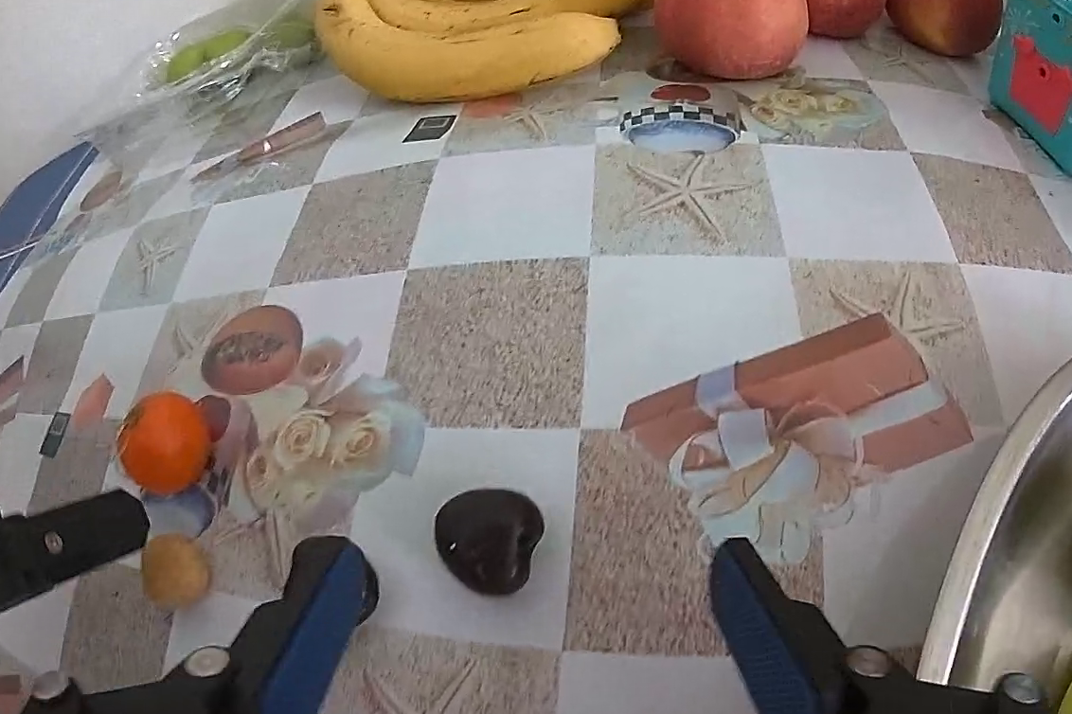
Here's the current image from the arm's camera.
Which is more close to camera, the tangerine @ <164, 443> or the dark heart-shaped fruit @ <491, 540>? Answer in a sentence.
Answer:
Of the tangerine @ <164, 443> and the dark heart-shaped fruit @ <491, 540>, the lower depth value goes to the dark heart-shaped fruit.
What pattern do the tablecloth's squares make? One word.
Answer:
Checkered
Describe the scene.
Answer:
A gripper with black and blue fingers reaches over a table covered with a printed cloth. A dark heart-shaped object lies between the fingers, with a small orange fruit and a tan round one to the left. Bananas and reddish fruit sit at the back, and part of a shiny metal dish shows on the right.
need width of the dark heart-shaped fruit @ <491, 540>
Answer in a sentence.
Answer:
In reality, the dark heart-shaped fruit @ <491, 540> is 2.6 centimeters wide.
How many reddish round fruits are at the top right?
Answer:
Three fruits
